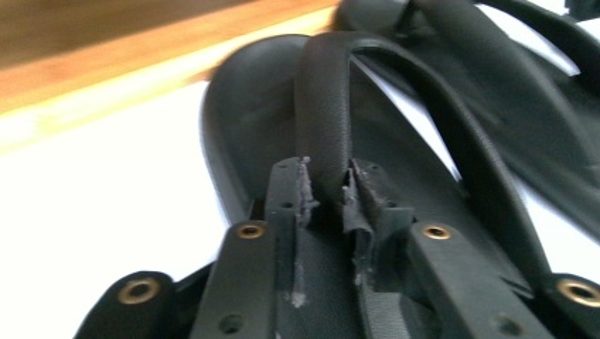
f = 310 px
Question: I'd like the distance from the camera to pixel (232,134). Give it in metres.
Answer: about 0.176 m

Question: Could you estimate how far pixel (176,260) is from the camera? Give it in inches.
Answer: about 5.5 in

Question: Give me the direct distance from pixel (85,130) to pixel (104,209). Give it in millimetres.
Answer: about 57 mm

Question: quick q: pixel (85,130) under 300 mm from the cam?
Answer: yes

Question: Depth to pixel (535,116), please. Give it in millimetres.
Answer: about 168 mm

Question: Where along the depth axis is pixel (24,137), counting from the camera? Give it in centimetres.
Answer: about 16.3 cm

